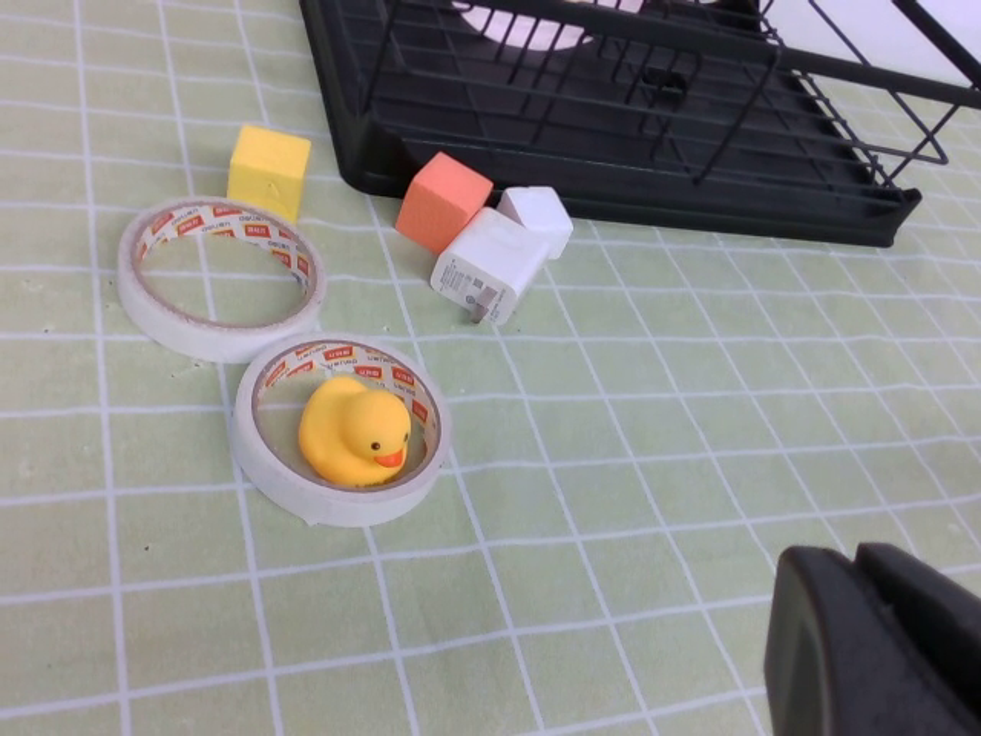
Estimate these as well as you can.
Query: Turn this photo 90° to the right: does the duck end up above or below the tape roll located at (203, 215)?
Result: Below
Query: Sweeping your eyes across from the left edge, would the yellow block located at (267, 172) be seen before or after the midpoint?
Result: Before
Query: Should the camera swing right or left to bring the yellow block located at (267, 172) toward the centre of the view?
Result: Left
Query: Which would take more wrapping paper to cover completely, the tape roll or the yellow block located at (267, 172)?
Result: The tape roll
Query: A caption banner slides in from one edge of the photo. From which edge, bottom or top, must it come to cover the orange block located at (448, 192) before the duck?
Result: Top
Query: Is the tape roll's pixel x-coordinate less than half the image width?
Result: Yes
